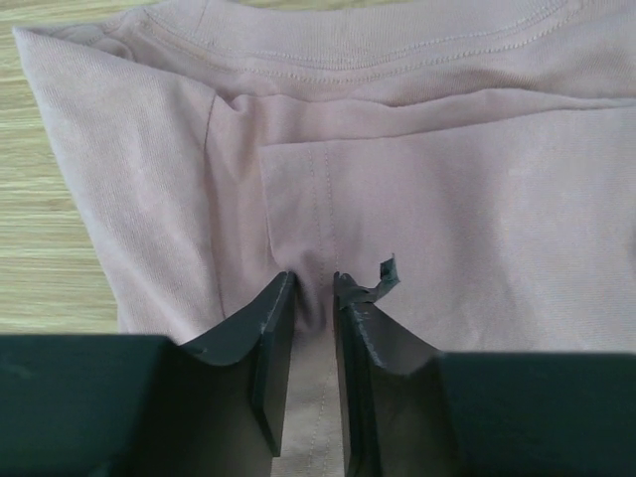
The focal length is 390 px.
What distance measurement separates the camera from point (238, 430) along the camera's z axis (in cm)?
6.2

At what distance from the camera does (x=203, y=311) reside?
0.15 m

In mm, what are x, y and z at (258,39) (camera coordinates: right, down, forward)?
(-24, -80, 155)

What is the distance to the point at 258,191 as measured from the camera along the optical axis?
0.16m

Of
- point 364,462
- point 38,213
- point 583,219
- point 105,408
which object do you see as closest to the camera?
point 105,408

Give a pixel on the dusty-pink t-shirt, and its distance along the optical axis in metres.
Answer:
(478, 199), 0.140 metres

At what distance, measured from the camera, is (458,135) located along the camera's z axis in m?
0.14

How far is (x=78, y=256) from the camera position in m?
0.18

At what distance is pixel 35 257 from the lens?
0.18 metres

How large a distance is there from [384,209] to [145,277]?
0.09m

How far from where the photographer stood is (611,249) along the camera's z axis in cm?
13.1

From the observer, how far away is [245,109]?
0.497 feet

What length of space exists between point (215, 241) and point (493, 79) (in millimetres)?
121

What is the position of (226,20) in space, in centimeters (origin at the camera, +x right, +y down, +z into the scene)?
(-3.8, -8.9, 15.8)

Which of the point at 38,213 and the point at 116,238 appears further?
the point at 38,213

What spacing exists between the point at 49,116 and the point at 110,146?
0.02m

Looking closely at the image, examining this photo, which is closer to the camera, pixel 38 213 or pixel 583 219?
pixel 583 219

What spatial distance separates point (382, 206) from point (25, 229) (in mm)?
170
